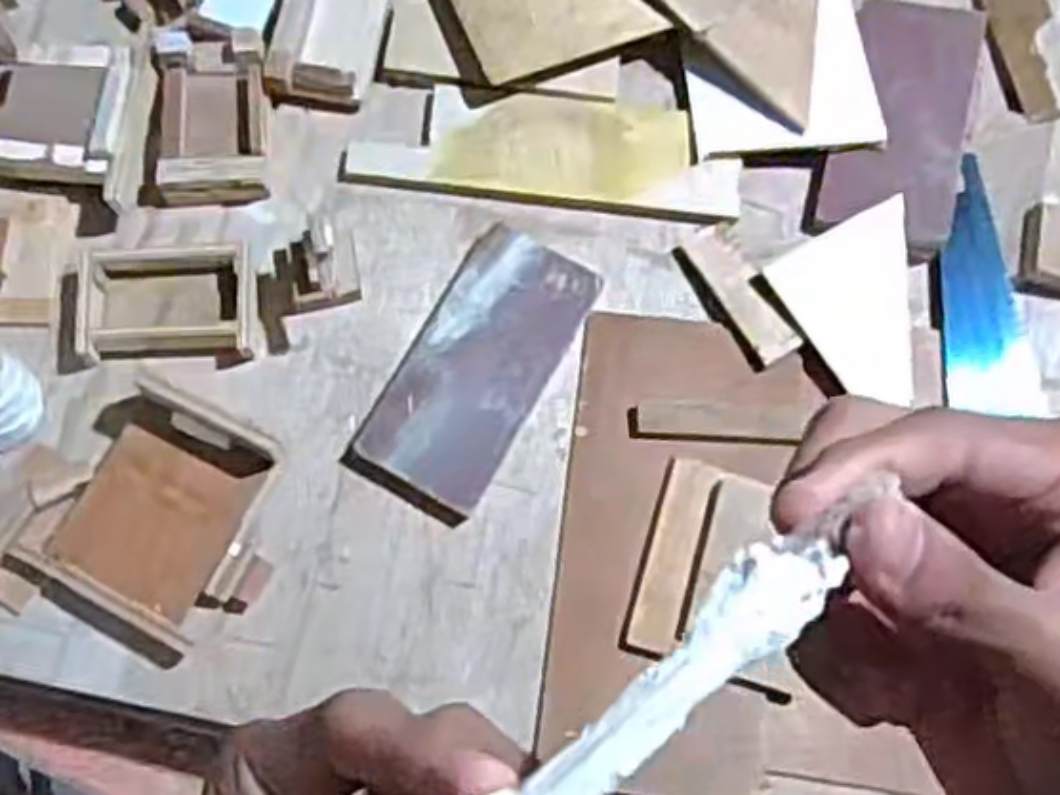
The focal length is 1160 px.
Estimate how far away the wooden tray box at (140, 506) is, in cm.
74.5
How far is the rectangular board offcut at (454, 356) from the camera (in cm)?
79.2
